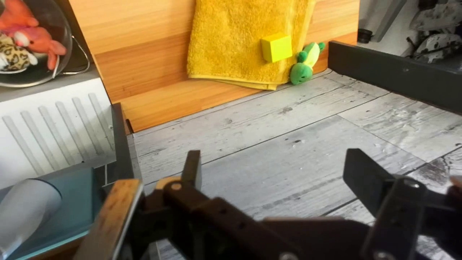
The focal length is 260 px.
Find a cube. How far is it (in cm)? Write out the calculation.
Position in the image: (277, 47)
Opposite edges: (262, 49), (291, 45)
Size in pixels = sqrt((291 - 262)^2 + (49 - 45)^2) = 29 px
Actual size: about 4.1 cm
Depth = focal length * actual size / size in pixels = 260 * 4.1 / 29 = 36.8 cm
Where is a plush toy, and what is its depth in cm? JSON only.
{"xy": [303, 66], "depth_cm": 38.6}
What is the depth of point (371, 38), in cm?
112.1
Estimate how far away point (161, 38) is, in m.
0.318
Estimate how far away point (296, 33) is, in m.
0.370
